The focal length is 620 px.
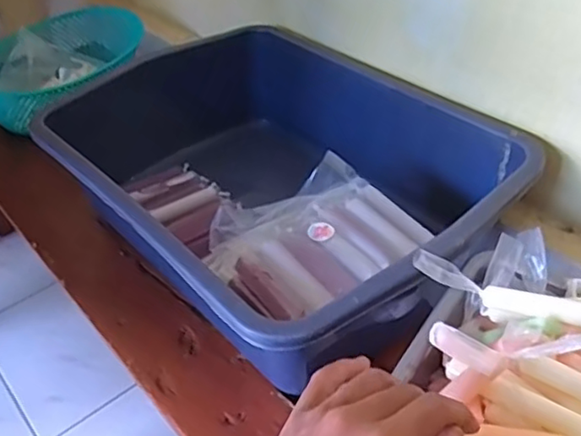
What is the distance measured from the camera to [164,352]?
639 mm

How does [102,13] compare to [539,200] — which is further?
[102,13]

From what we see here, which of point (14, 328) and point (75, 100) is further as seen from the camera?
point (14, 328)

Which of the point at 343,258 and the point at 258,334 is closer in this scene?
the point at 258,334

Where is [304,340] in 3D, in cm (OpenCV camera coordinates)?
(1.0, 9.1, 46.2)

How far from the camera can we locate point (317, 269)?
560 mm

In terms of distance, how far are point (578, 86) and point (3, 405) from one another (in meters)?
0.886

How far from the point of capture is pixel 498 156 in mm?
651

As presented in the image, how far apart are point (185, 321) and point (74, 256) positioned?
22.0 centimetres

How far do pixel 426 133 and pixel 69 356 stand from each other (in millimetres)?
666

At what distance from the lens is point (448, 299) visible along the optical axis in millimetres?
501

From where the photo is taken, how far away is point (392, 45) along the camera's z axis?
78.2 centimetres

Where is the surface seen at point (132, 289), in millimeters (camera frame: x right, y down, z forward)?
(-183, 83, 720)

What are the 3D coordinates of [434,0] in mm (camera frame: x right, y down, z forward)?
(159, -241, 688)

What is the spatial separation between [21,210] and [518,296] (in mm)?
712

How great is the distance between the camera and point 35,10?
148.4 centimetres

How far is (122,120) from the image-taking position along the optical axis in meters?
0.804

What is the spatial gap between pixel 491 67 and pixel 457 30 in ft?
0.185

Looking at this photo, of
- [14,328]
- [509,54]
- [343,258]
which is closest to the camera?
[343,258]

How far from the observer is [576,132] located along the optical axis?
617 millimetres

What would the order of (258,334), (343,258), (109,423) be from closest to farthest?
(258,334) < (343,258) < (109,423)

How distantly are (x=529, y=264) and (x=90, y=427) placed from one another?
690 mm

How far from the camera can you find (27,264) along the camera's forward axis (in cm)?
115.5
